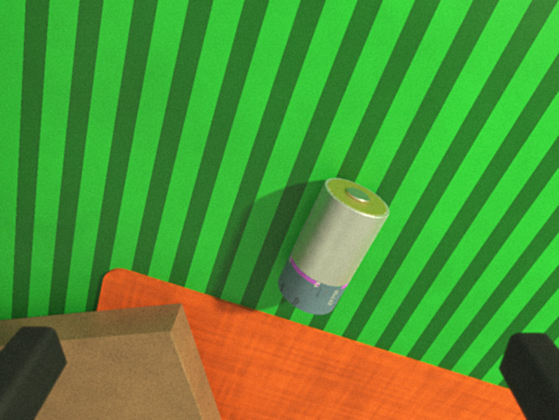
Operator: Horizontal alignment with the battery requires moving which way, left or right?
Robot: The answer is right.
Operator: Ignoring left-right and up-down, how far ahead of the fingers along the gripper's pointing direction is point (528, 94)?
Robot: Looks like 124 mm.
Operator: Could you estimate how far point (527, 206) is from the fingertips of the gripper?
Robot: 175 mm away.
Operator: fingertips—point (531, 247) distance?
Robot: Estimated at 186 mm.
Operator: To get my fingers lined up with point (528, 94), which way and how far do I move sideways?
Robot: Probably 108 mm to the right.
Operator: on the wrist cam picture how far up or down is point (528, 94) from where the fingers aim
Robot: Move 26 mm up.
